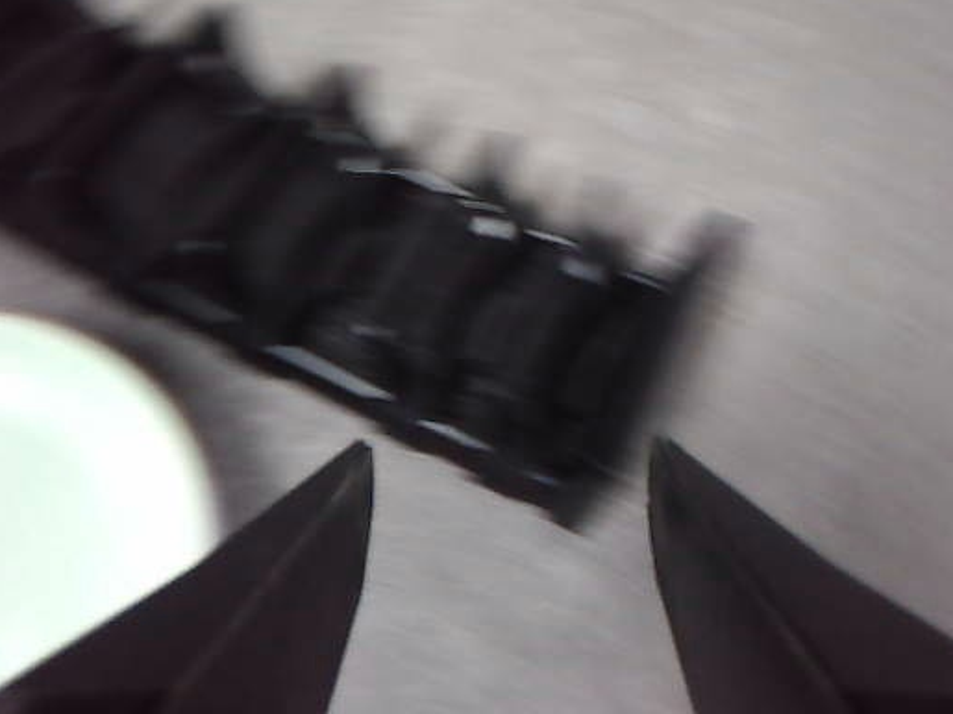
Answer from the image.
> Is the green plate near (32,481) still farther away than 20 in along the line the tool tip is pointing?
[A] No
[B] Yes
A
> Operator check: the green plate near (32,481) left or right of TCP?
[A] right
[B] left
B
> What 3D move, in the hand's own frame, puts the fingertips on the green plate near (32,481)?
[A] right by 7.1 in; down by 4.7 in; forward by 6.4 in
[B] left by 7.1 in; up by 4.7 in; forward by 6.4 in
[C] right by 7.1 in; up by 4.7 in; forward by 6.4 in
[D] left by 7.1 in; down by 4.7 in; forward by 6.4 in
D
